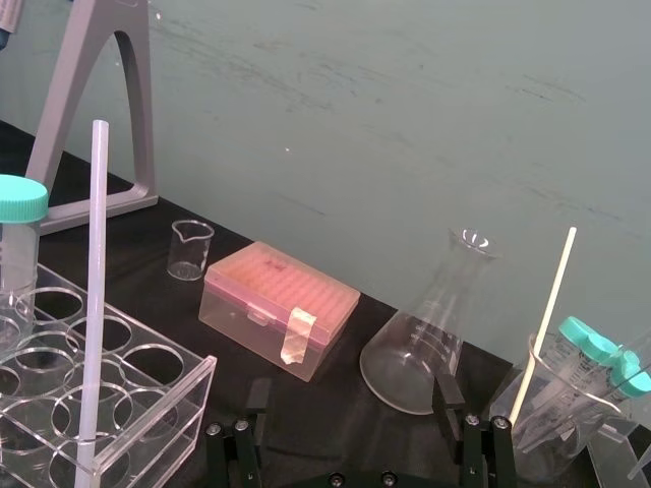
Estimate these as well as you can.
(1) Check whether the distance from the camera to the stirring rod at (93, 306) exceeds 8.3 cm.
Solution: Yes
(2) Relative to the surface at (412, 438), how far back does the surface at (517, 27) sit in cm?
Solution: 25.1
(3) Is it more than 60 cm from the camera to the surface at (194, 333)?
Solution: No
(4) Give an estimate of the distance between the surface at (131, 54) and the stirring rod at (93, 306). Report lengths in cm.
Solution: 30.5
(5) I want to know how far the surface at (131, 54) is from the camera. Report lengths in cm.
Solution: 38.3
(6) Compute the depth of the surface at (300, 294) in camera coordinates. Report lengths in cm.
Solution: 34.3
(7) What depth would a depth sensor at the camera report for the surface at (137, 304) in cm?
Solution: 34.3
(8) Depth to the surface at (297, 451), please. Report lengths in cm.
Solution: 26.9
